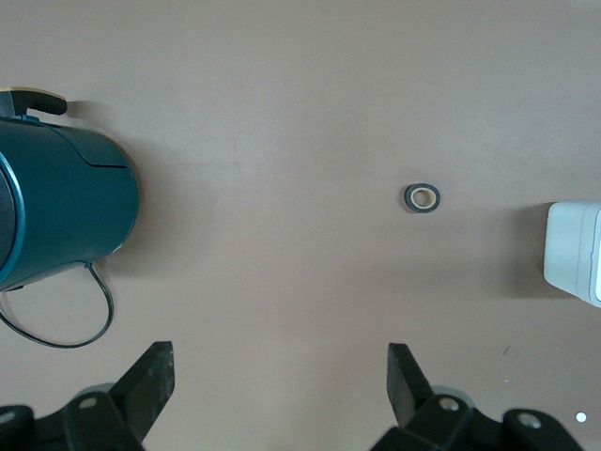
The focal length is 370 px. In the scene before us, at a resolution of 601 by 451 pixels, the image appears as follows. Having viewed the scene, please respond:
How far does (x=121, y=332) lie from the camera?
0.668 m

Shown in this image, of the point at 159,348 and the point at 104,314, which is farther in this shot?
the point at 104,314

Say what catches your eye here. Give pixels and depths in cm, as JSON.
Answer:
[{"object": "large dark teal cylinder", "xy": [55, 207], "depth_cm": 42.8}, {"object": "dark tape roll", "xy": [423, 197], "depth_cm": 61.4}]

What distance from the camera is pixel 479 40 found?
1.884 ft

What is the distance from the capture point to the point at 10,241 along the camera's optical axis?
0.384m

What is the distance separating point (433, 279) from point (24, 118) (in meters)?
0.667

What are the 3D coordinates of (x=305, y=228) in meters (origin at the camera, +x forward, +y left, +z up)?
(0.628, -0.004, 0.001)

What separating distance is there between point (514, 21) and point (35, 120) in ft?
2.398

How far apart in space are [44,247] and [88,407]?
1.318 feet

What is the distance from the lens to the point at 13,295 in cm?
66.5

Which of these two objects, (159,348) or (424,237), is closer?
(159,348)

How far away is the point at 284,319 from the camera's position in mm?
652

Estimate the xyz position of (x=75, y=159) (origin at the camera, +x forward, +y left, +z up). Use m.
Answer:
(0.484, 0.305, 0.094)

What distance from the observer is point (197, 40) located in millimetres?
590

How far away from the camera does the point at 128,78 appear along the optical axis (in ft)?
1.976

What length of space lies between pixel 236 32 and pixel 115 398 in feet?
1.979

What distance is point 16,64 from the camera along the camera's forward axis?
23.82 inches

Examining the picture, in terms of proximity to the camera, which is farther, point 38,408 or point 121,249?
point 38,408
